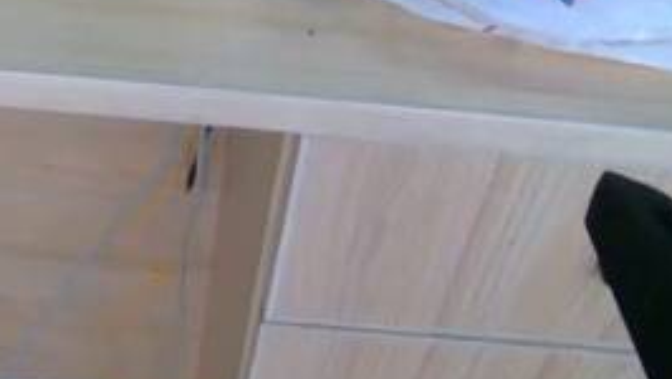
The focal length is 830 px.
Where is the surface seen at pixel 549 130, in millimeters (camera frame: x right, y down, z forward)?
(89, -25, 366)

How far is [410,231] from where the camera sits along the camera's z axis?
1.307ft

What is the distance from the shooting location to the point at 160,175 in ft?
3.09

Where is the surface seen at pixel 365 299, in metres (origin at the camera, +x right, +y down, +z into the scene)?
(0.014, 0.057, 0.428)

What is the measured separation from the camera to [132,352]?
1.15 meters

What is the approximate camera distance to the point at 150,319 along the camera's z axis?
1109mm

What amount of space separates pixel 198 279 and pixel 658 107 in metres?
0.77

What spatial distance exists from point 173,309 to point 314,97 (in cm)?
80.5

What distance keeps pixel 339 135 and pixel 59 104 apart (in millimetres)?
119

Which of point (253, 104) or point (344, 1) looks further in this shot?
point (344, 1)

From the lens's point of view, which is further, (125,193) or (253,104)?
(125,193)

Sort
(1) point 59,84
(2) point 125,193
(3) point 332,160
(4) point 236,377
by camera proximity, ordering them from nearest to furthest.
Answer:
(1) point 59,84 → (3) point 332,160 → (4) point 236,377 → (2) point 125,193

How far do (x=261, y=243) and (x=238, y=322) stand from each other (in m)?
0.10

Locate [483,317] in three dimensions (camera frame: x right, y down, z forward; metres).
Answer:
(0.075, 0.067, 0.443)

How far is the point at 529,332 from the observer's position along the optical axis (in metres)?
0.46

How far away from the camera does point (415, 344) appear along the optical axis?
0.46 meters

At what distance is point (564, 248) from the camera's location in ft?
1.36

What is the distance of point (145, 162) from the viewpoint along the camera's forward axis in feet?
3.05

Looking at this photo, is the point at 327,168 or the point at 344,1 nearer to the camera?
the point at 327,168

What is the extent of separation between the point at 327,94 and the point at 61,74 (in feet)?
0.36

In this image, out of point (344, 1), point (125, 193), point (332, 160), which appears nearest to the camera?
point (332, 160)

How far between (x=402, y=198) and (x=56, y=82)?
0.530ft

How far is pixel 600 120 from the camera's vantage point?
0.37 meters
